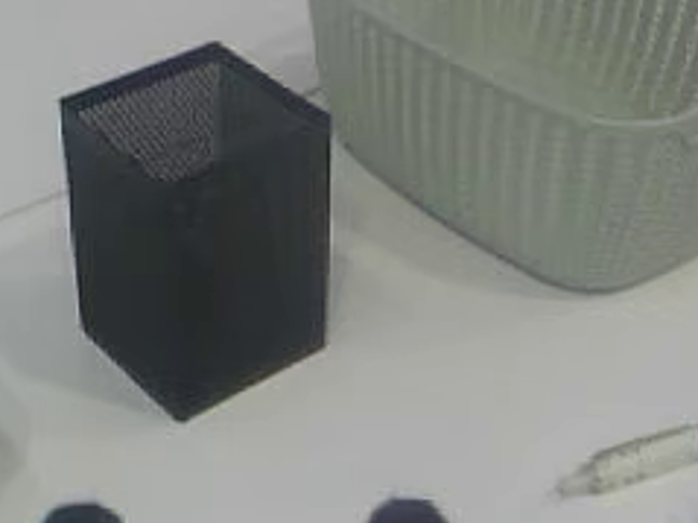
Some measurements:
From which side should air be blown at the pen holder at (x=191, y=317) to move it toward the photo's middle, right or left? Return JSON.
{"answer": "left"}
Does the pen holder at (x=191, y=317) fall inside the left half of the frame? Return JSON.
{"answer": "yes"}
